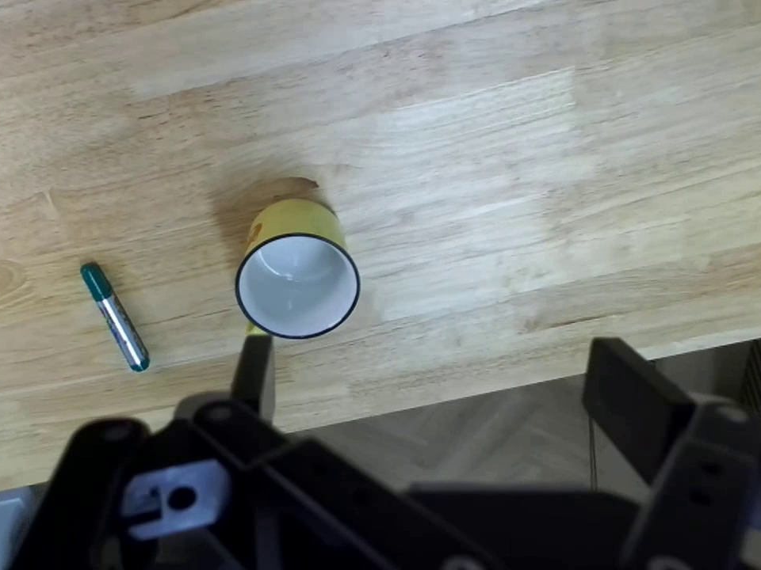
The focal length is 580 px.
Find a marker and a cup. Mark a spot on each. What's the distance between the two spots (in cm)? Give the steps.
Marker: pixel (125, 335), depth ~ 54.5 cm
Cup: pixel (298, 275), depth ~ 52.7 cm
Gap in the image plane ~ 17.2 cm
Depth gap = 54.5 - 52.7 = 1.8 cm
Distance = sqrt(gap in the image plane**2 + depth gap**2) = sqrt(17.2**2 + 1.8**2) = 17.3 cm
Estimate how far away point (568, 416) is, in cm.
159.6
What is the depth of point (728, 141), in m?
0.498
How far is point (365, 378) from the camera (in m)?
0.612
